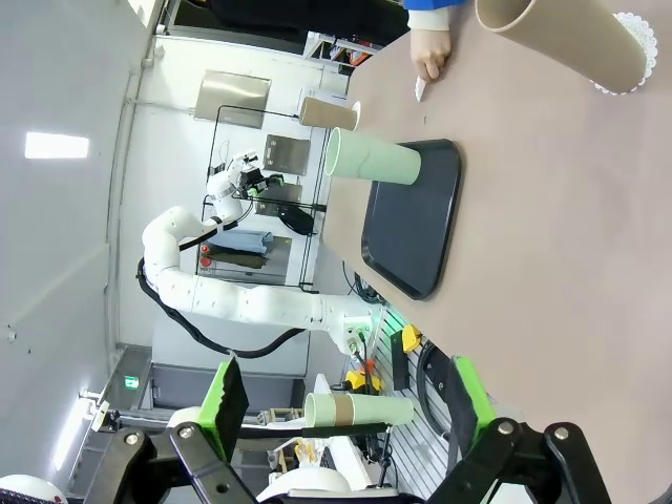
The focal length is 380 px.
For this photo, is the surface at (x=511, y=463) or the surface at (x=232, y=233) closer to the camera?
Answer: The surface at (x=511, y=463)
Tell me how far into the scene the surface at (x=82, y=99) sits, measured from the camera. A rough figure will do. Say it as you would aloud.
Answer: Two hundred forty-one centimetres
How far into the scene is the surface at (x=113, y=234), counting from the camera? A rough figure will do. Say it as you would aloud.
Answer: Three hundred eighty-two centimetres
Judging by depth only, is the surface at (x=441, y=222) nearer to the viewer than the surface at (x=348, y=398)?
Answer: Yes
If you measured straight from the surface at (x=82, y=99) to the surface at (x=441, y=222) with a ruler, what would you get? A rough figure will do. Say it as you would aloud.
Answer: Three hundred seventeen centimetres
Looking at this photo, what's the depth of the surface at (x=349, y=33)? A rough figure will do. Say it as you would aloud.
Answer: Two hundred twenty centimetres
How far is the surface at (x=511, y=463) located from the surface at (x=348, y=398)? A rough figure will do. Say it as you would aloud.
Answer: Seventy-eight centimetres
